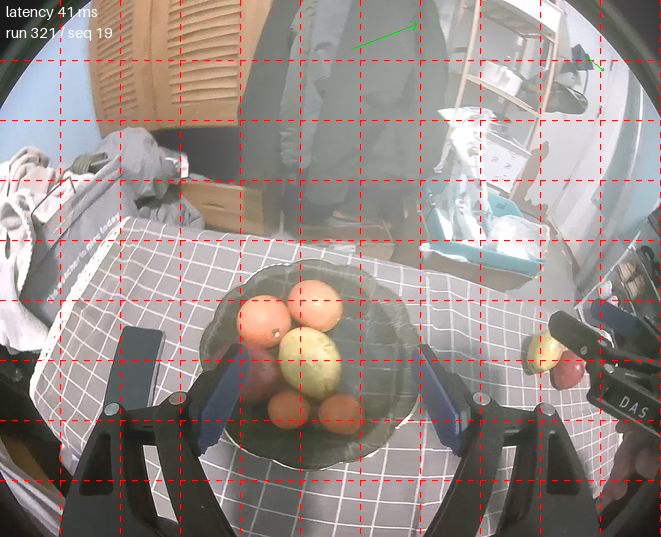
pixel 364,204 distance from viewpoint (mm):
906
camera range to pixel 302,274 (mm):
352
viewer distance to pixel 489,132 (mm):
529
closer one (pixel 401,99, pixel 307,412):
pixel 307,412
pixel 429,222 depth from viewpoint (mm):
549
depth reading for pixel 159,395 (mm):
239
